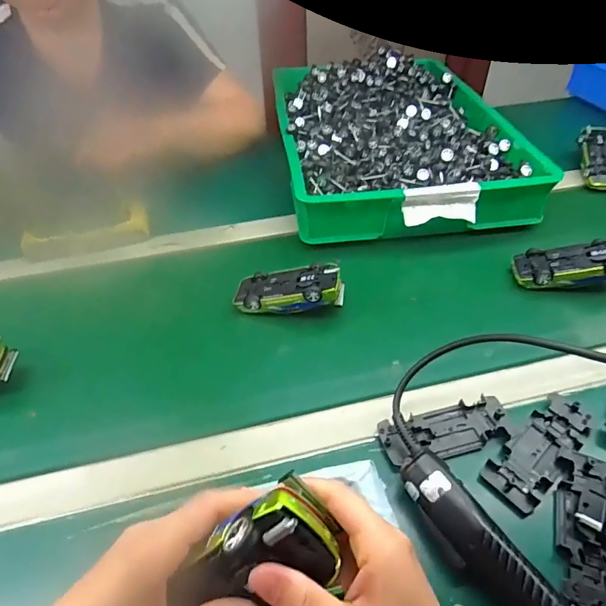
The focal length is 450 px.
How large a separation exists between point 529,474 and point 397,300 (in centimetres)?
25.8

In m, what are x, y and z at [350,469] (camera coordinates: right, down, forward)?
(0.039, 0.139, 0.373)

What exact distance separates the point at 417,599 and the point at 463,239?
52.1 cm

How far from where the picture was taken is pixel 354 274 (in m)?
0.61

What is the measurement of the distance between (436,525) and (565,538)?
0.10m

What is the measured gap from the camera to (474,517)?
33.1cm

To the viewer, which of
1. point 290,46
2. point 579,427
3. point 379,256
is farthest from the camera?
point 290,46

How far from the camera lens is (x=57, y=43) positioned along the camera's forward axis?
0.76 m

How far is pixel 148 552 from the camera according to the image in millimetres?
226

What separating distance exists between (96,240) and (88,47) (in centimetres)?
39.0

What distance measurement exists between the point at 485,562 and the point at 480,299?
0.34 meters

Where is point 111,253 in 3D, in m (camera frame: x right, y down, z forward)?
(-0.271, -0.071, 0.633)

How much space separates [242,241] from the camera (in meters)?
0.64

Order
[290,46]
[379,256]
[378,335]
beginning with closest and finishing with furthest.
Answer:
[378,335] → [379,256] → [290,46]

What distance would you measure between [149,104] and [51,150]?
20.8 cm

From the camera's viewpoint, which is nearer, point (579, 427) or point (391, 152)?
point (579, 427)

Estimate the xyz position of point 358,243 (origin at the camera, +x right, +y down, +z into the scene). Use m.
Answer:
(0.080, -0.086, 0.639)

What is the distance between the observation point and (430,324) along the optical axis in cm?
55.7

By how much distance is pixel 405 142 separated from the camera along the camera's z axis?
74.9 centimetres

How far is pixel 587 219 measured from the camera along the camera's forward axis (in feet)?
2.12

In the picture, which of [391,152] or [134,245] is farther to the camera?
[391,152]

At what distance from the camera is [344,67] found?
824 millimetres

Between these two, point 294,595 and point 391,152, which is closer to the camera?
point 294,595
